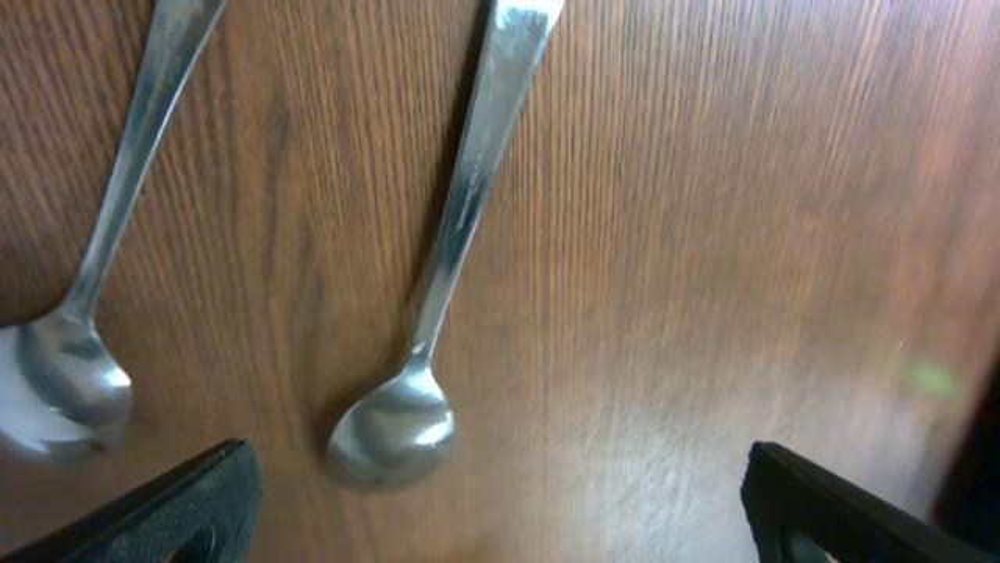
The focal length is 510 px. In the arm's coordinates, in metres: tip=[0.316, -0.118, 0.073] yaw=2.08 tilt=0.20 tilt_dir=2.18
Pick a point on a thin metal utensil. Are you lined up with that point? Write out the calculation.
Thin metal utensil: at (64, 380)
Spot straight below the gripper: (447, 288)
Error right in the image ≈ -0.118 m
Error up in the image ≈ -0.021 m
Image right, in the arm's axes = (cos(yaw), sin(yaw)) = (cos(2.08), sin(2.08)) = (-0.487, 0.873)
Image up, in the arm's axes = (-sin(yaw), cos(yaw)) = (-0.873, -0.487)
Move = error right × image right + error up × image up = -0.118 × (-0.487, 0.873) + (-0.021) × (-0.873, -0.487) = (0.076, -0.093) m
New position = tip + move = (0.316, -0.118) + (0.076, -0.093) = (0.392, -0.211) m
Length of the move = √(0.076² + (-0.093)²) = 0.120 m
Lined up (within 0.02 m)? 0.120 ≥ 0.02, so no
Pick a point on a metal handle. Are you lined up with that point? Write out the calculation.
Metal handle: at (167, 75)
Spot straight below the gripper: (447, 288)
Error right in the image ≈ -0.070 m
Error up in the image ≈ 0.065 m
Image right, in the arm's axes = (cos(yaw), sin(yaw)) = (cos(2.08), sin(2.08)) = (-0.487, 0.873)
Image up, in the arm's axes = (-sin(yaw), cos(yaw)) = (-0.873, -0.487)
Move = error right × image right + error up × image up = -0.070 × (-0.487, 0.873) + 0.065 × (-0.873, -0.487) = (-0.023, -0.093) m
New position = tip + move = (0.316, -0.118) + (-0.023, -0.093) = (0.293, -0.211) m
Length of the move = √((-0.023)² + (-0.093)²) = 0.096 m
Lined up (within 0.02 m)? 0.096 ≥ 0.02, so no
